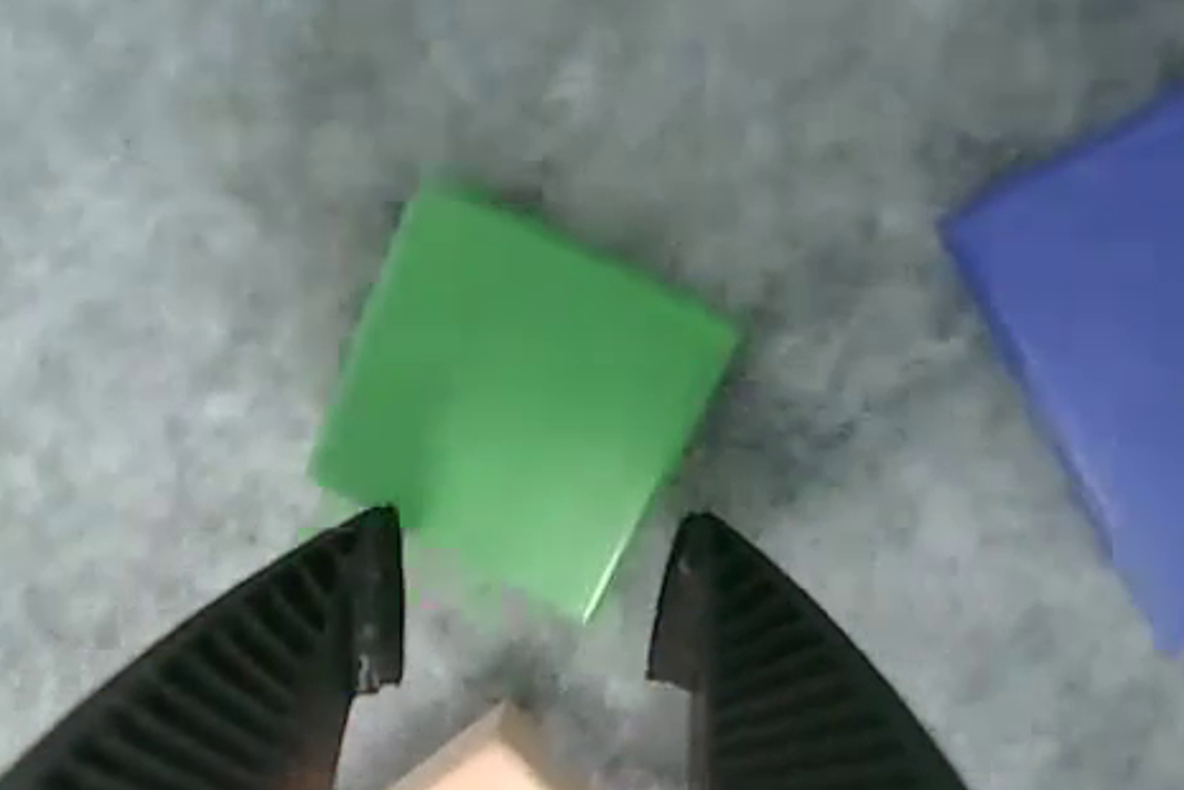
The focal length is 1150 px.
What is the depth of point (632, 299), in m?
0.12
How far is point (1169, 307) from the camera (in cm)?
10.5
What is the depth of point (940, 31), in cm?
11.2
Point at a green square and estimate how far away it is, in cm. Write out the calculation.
Position in the image: (525, 388)
Opposite edges: (360, 325), (667, 476)
Size in the image = sqrt((667 - 360)^2 + (476 - 325)^2) = 342 px
Actual size: about 3.7 cm
Distance from the camera = focal length * actual size / size in the image = 1150 * 3.7 / 342 = 12.4 cm
